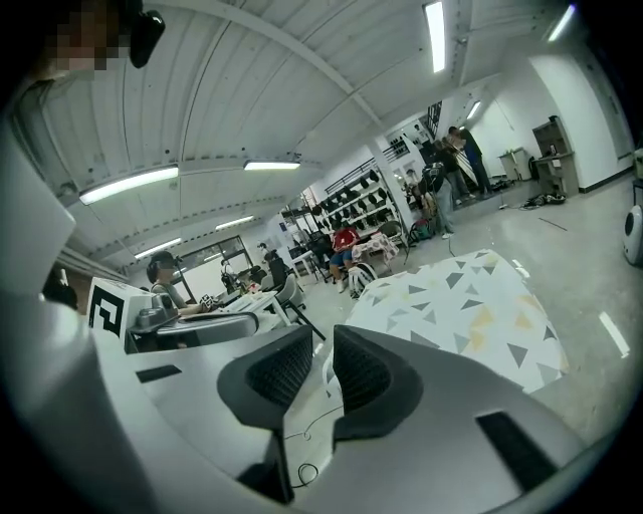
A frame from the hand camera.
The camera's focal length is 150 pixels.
When you look at this picture and think about how far things are from the camera, which would you say is nearer, the spot at pixel [379, 190] or the spot at pixel [359, 221]? spot at pixel [379, 190]
Tell me the distance from the viewpoint to the spot at pixel [335, 221]. Use meters. Number only. 2.82
How far does the camera sit from the spot at pixel [240, 143] (meters)? Number only. 1.84
What's the length of the vector from the spot at pixel [335, 221] to the spot at pixel [379, 190] (meters)? Number only. 1.15
Along the camera's optical axis, how much farther is the spot at pixel [318, 276] than the spot at pixel [392, 253] (meters)? Number only. 2.06
Estimate how far from the lens the spot at pixel [234, 142] is. Use meters. Number only. 1.76
